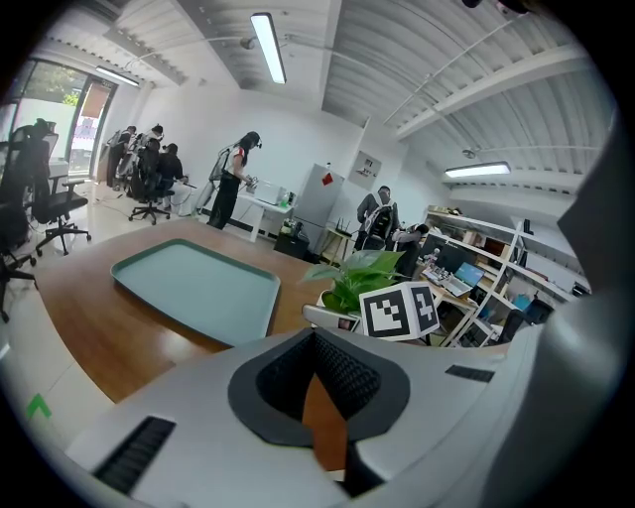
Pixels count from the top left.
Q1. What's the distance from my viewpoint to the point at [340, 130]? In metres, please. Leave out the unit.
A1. 2.415

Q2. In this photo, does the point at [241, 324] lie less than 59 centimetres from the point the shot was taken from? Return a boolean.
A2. true

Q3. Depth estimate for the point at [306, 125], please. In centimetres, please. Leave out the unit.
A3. 235.1

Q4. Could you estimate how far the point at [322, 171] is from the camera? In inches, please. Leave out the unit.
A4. 81.4

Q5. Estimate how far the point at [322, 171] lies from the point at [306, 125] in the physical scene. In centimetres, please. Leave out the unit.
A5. 124.9

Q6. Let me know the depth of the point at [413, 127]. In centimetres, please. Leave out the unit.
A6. 174.4

